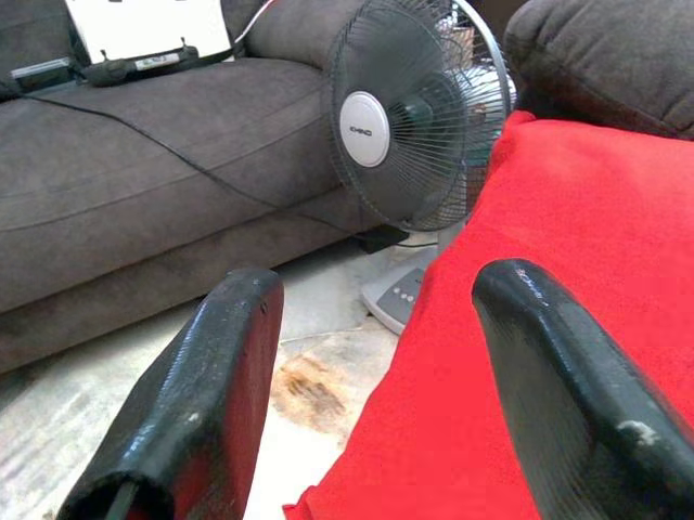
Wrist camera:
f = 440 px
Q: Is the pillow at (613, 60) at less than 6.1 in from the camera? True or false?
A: False
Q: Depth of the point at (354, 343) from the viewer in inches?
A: About 31.6 in.
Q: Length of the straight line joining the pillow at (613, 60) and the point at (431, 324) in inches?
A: Close to 10.1 in.
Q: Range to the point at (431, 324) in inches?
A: Roughly 15.6 in from the viewpoint.
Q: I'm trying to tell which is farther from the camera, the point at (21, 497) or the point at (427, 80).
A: It would be the point at (21, 497).
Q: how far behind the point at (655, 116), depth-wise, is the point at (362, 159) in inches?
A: Close to 11.7 in.
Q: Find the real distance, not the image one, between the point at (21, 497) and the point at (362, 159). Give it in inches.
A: My estimate is 26.9 in.
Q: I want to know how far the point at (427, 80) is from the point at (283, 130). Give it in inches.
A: Somewhere around 11.7 in.
